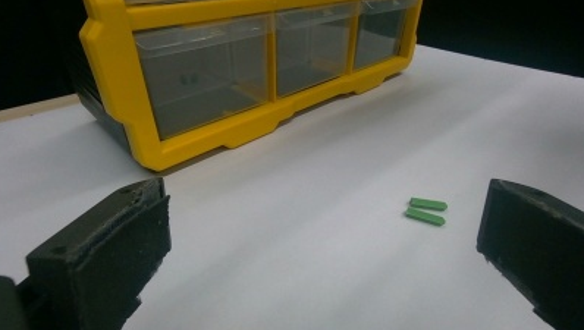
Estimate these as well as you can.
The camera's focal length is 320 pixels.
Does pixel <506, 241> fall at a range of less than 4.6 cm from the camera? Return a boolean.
False
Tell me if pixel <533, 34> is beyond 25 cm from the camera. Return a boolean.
True
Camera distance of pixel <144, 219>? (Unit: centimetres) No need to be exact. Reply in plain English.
Approximately 8 cm.
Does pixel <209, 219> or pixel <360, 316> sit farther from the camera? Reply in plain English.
That's pixel <209, 219>.
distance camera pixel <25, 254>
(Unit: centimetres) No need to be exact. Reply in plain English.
19 cm.
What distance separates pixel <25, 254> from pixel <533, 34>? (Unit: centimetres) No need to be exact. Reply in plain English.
Estimated: 65 cm.
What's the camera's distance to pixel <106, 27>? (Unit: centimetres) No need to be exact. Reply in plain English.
Its depth is about 18 cm.
